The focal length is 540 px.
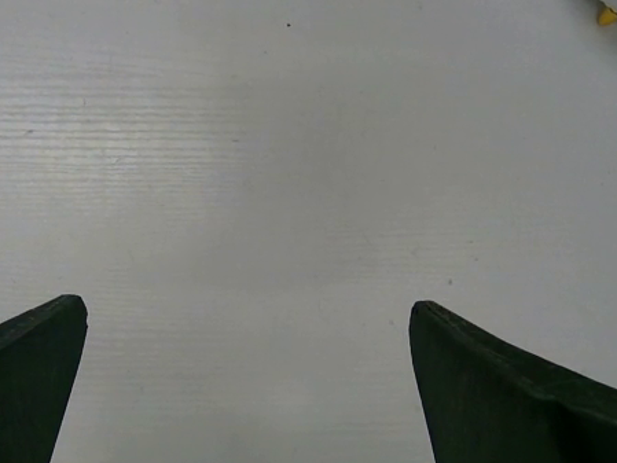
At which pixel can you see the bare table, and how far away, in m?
(243, 116), 0.281 m

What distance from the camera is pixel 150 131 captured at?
26.9 cm

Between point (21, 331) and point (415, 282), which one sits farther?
point (415, 282)

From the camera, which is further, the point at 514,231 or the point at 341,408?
the point at 514,231

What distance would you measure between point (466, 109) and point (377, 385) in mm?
160

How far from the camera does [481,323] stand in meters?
0.298

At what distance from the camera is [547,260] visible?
0.310 meters

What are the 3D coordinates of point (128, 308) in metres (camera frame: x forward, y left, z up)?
(0.257, 0.089, -0.038)

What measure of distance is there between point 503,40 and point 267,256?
0.186 metres

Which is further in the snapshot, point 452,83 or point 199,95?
point 452,83

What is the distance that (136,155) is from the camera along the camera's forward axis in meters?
0.267

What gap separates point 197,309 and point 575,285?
0.692 feet

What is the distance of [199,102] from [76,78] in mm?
63

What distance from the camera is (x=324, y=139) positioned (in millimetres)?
290

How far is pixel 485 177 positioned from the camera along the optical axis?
30.8cm

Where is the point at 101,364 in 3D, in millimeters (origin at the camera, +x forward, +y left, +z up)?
(252, 101, -65)

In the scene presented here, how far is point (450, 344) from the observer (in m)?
0.119

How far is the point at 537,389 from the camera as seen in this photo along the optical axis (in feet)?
0.284
